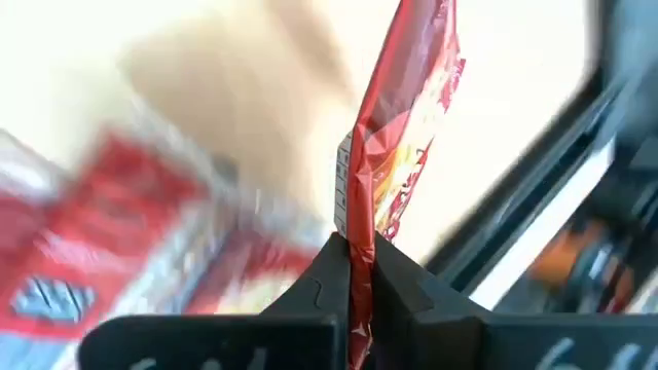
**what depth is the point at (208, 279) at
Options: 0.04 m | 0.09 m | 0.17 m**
0.17 m

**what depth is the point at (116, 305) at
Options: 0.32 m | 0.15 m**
0.15 m

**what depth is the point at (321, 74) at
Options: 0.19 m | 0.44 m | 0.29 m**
0.19 m

